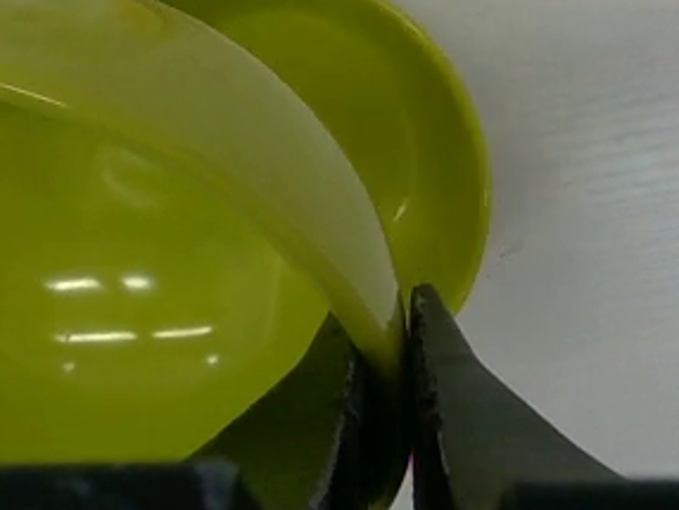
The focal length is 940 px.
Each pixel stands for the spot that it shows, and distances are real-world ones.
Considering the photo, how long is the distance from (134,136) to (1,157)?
74 millimetres

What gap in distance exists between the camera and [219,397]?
0.175 meters

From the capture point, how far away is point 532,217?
10.39 inches

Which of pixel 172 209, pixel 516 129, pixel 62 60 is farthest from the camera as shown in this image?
pixel 516 129

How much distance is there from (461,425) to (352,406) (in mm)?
13

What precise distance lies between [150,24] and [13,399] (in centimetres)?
8.3

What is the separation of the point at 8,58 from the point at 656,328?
0.704 ft

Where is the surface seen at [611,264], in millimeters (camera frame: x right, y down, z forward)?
(78, 3, 264)

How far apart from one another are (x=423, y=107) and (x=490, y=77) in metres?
0.033

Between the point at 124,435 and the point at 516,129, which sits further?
the point at 516,129

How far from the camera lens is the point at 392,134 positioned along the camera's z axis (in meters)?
0.248

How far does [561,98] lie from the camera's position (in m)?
0.252

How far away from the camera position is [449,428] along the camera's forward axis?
8.9 cm

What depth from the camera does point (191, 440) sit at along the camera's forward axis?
0.174 meters

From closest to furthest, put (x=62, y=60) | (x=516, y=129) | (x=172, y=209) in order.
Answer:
(x=62, y=60) → (x=172, y=209) → (x=516, y=129)

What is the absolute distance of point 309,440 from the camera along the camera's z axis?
0.289 feet

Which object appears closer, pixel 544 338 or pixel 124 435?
pixel 124 435

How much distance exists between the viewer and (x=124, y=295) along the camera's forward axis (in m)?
0.177

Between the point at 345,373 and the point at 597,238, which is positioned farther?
the point at 597,238

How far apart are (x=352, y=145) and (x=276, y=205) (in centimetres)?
15.0

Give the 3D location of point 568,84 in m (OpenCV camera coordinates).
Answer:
(0.063, -0.047, 0.251)

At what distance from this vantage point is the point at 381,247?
0.129 metres

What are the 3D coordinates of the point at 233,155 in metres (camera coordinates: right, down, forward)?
(-0.012, -0.011, 0.106)
